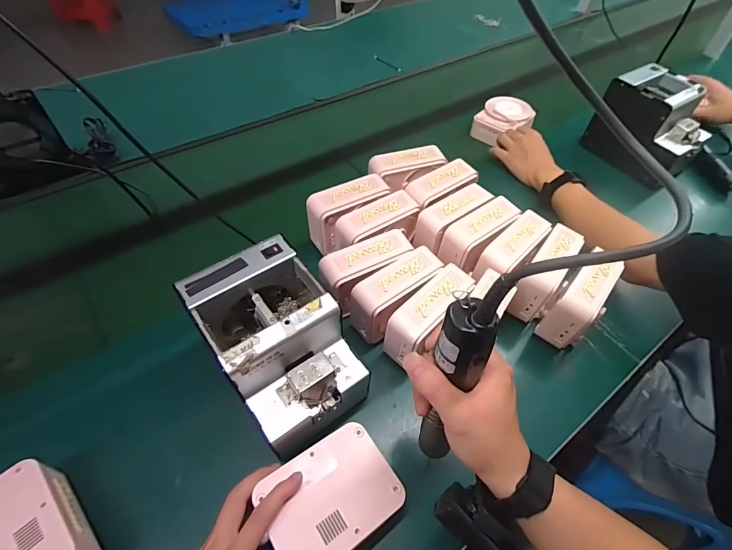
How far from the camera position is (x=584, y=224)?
632mm

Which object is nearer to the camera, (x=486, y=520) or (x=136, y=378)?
(x=486, y=520)

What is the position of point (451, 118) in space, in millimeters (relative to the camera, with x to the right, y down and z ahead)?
(199, -359, 882)

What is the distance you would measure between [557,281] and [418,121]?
0.550 m

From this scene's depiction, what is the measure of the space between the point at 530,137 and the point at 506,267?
0.368 meters

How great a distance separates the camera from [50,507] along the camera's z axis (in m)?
0.363

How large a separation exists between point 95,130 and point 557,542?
0.989 m

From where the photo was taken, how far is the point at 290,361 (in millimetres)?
415

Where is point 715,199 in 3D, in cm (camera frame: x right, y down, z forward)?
(69.7, -15.0, 73.3)

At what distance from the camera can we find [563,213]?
2.152 feet

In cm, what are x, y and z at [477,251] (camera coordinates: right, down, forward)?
(15.3, -3.1, 51.5)

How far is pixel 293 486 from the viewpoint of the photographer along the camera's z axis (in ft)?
1.179

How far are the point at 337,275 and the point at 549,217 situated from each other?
17.19 inches

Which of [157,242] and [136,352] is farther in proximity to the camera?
[157,242]

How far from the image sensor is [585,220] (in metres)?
0.628

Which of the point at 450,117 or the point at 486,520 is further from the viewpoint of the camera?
the point at 450,117

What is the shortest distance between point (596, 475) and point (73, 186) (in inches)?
47.05

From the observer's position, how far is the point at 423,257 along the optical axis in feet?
1.638

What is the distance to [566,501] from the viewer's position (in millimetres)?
298

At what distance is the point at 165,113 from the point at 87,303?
0.593 meters

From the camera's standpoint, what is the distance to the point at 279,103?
3.735ft

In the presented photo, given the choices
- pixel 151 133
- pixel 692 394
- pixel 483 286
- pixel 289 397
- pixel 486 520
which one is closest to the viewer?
pixel 486 520

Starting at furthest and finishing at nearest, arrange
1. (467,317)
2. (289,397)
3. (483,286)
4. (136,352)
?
(136,352), (483,286), (289,397), (467,317)
